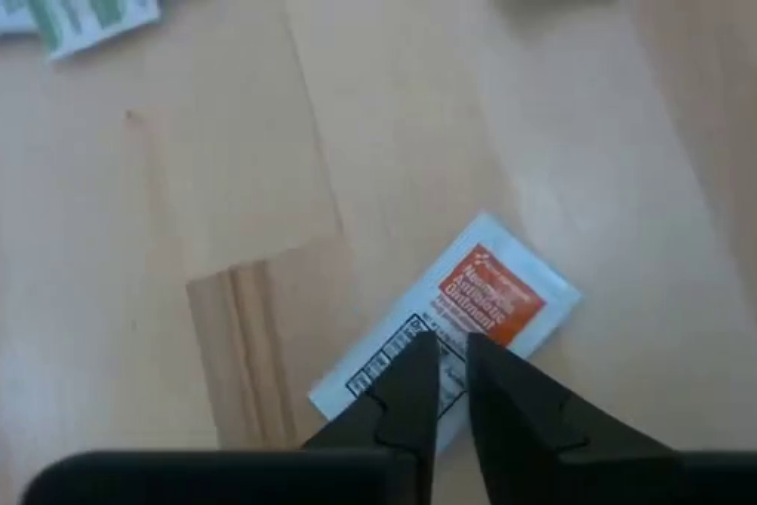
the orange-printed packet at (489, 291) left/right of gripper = Right.
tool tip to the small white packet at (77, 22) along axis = 6 cm.
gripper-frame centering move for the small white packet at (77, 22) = Left 11 cm, then up 7 cm.
